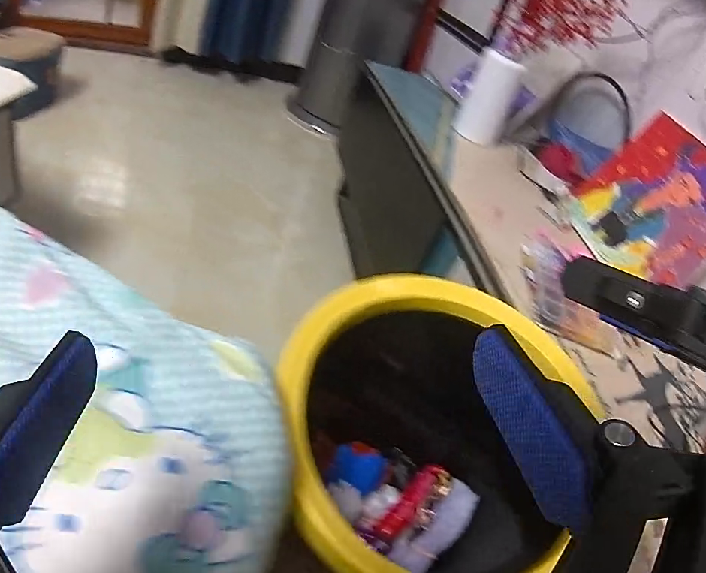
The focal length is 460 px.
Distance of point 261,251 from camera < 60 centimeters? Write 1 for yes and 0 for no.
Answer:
0
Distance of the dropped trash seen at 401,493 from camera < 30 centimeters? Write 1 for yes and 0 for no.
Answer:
0
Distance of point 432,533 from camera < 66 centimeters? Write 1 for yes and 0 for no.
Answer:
1
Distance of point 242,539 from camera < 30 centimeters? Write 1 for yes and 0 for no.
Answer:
1
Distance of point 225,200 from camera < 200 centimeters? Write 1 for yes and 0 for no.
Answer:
1
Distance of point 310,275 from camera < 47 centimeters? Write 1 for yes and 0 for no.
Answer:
0
